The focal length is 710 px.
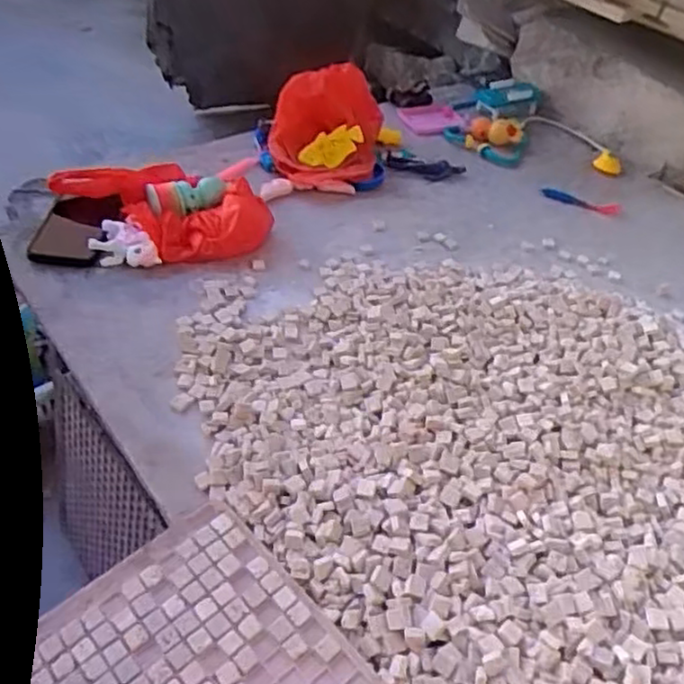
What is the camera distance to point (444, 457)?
669 millimetres

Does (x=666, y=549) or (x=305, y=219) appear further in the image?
(x=305, y=219)

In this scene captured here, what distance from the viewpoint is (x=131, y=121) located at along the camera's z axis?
6.644 ft

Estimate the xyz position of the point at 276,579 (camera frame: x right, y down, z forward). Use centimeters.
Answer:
(-5.3, 19.3, 57.7)

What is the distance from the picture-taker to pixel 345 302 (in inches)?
33.58

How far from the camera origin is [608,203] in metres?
1.149

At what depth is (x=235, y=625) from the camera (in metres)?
0.547

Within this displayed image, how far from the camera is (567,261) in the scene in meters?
1.017

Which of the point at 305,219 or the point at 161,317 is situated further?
the point at 305,219

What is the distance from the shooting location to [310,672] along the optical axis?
1.729 feet

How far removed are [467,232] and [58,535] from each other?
0.805 m

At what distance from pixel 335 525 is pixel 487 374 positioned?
0.859 feet

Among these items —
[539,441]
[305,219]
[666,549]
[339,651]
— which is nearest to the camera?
[339,651]

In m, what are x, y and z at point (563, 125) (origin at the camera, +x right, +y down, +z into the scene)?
(0.405, -0.395, 1.293)

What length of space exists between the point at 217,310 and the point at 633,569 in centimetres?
49.4

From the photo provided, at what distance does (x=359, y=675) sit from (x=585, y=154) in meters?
0.995

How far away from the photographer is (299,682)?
0.521 meters

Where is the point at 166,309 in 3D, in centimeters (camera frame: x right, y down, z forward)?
(-19.7, -3.7, 79.6)

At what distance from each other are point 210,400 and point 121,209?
328mm

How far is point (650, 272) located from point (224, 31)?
45.02 inches

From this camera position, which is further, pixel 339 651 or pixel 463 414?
pixel 463 414

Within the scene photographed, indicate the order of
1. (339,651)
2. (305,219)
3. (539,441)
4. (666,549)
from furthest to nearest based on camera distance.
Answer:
(305,219) > (539,441) > (666,549) > (339,651)

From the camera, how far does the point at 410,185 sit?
3.553 feet
